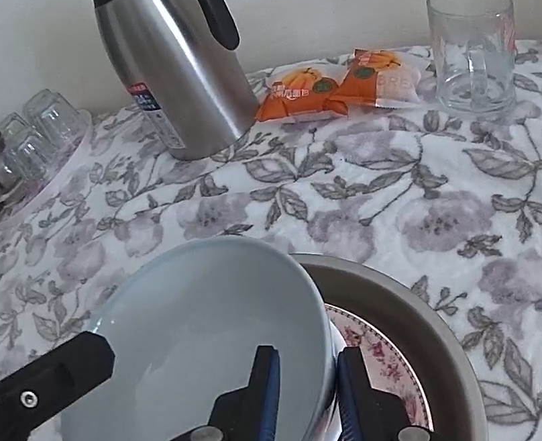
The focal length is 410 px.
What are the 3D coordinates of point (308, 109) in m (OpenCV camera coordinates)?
(0.038, -0.117, 0.421)

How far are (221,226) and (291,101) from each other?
5.93 inches

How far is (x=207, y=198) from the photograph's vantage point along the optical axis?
40.6cm

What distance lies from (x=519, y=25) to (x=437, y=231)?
1.189 ft

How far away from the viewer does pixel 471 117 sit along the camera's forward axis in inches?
14.00

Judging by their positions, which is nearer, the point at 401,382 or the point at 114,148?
the point at 401,382

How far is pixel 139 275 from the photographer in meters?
0.165

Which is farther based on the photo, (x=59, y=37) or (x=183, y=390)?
(x=59, y=37)

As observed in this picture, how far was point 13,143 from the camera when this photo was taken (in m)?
0.560

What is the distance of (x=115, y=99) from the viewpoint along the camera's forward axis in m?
0.685

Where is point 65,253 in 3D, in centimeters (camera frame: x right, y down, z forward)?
(-25.7, 3.7, 46.8)

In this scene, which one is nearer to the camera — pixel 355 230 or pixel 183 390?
pixel 183 390

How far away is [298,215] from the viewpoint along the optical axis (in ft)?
1.189

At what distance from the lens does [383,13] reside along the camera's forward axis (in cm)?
48.3

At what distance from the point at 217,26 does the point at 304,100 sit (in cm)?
12.3

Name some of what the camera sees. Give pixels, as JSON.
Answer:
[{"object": "clear glass mug", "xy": [472, 60]}]

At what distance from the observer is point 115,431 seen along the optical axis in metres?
0.141

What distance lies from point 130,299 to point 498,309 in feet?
0.746
